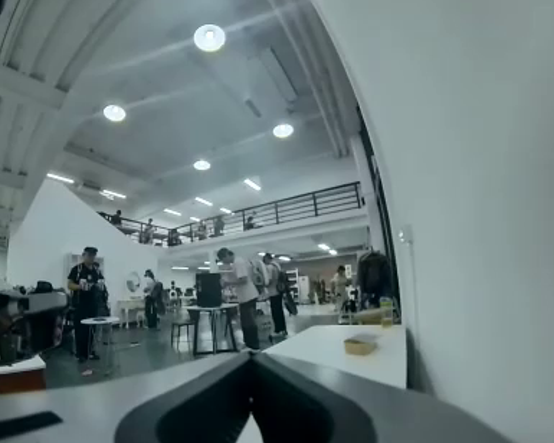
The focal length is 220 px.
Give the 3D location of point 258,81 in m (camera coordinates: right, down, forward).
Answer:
(-0.383, -3.305, 4.685)

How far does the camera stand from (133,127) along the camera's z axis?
5566mm

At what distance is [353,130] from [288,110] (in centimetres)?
177.2

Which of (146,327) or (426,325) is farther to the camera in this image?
(146,327)

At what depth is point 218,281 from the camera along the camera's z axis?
9.387 ft

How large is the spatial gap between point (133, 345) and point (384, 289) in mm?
4747

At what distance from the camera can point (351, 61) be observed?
141.1cm

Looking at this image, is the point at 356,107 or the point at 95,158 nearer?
the point at 356,107

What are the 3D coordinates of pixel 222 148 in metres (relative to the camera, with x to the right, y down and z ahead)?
(-1.819, -2.496, 7.097)

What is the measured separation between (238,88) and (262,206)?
150.51 inches

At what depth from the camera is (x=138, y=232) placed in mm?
7424

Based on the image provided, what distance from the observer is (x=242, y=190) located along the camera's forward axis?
8.385m

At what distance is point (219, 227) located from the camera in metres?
7.771

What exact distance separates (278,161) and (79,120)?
665.9 cm

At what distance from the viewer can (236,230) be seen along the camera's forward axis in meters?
8.099

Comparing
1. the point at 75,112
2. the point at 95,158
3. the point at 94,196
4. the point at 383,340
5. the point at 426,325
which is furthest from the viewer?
the point at 94,196

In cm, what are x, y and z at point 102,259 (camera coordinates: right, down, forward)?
(-468.9, 94.7, 473.1)

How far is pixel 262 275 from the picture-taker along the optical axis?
11.200 ft

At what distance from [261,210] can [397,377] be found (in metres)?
7.261

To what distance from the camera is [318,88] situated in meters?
4.363

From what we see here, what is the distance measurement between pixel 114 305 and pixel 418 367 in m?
6.502

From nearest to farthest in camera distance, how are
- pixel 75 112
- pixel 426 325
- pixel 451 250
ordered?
1. pixel 451 250
2. pixel 426 325
3. pixel 75 112

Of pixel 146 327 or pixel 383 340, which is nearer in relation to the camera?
pixel 383 340
